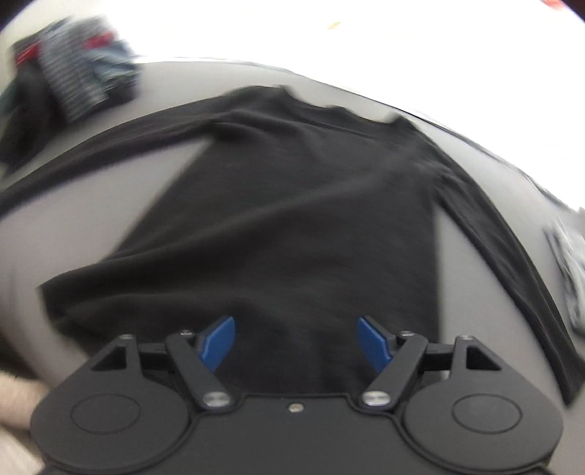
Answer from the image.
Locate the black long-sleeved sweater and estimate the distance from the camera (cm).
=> x=293, y=205, 28cm
